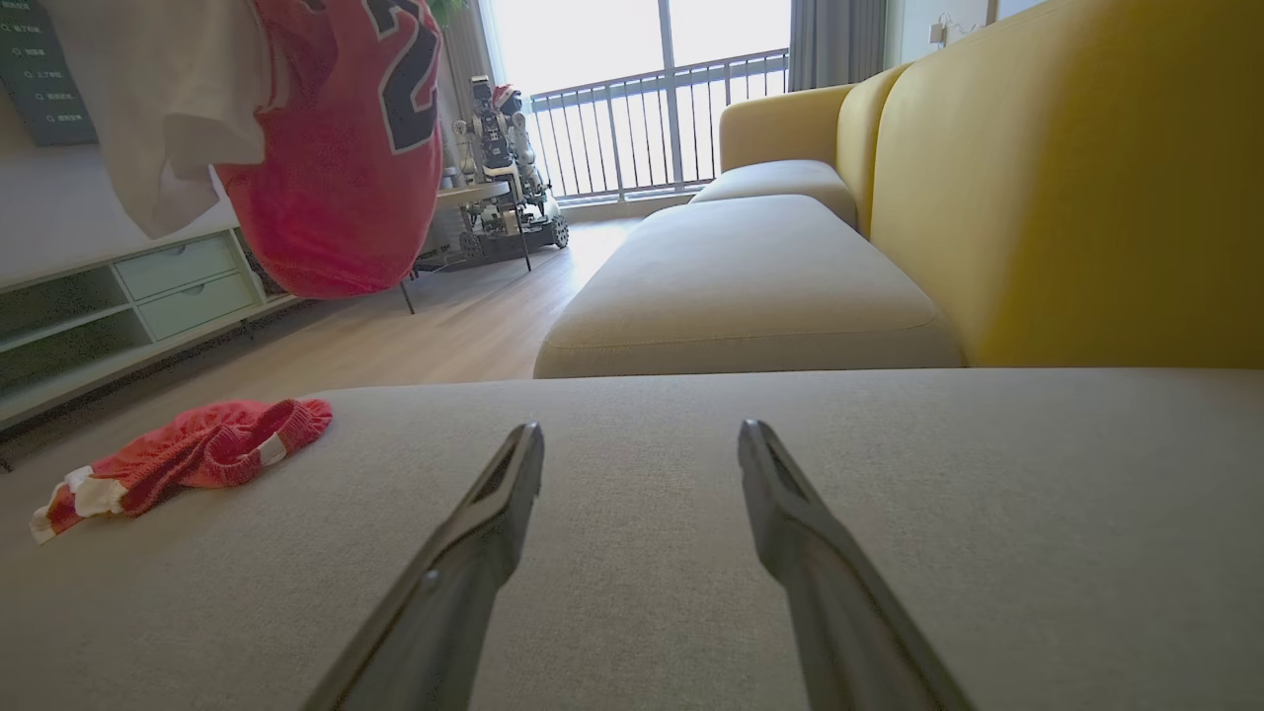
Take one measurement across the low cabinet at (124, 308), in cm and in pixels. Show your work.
Physical size ≈ 39.1 cm
Endpoints: (101, 257), (148, 363)
Apparent size = √((148 − 101)² + (363 − 257)²) = 116 px
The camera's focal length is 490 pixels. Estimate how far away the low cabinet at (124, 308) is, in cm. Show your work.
Depth = focal length × physical size / apparent size = 490 × 39.1 / 116 = 165.2 cm
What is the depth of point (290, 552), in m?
0.29
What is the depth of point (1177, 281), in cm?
40.6
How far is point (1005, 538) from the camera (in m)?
0.22
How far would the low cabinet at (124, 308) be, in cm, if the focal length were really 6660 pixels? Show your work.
Depth = focal length × physical size / apparent size = 6660 × 39.1 / 116 = 2244.9 cm
